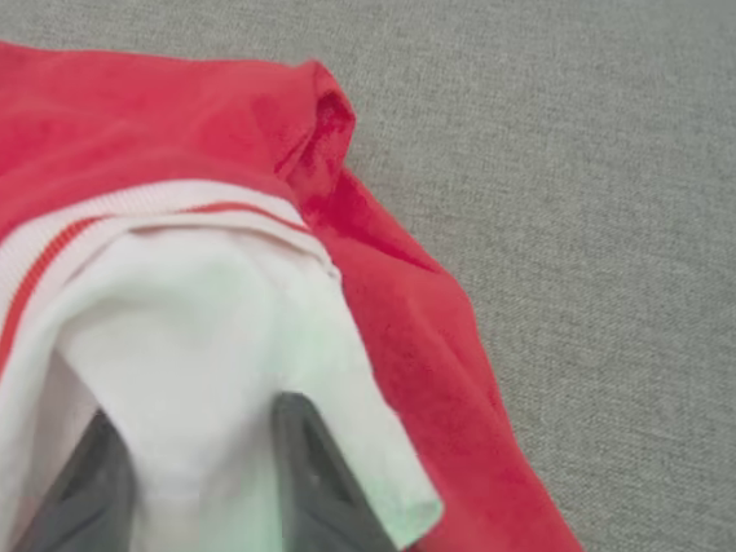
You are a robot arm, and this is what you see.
### please estimate depth for point (162, 422)
In m, please. Number only.
0.09

### In terms of distance to the camera, which is greater: point (554, 48) or point (523, 313)?
point (554, 48)

### What's the depth of point (527, 317) in this frame in m? Number only.
0.18

### Say the depth of point (662, 370). In m, please. Number only.
0.18

### How far into the scene is point (111, 40), counting from the camera in m? Number only.
0.22

### What's the camera's distance to point (490, 155) in m? Number only.
0.21

### Work out how far point (662, 370) is from point (111, 40). In m, please. Number only.
0.20

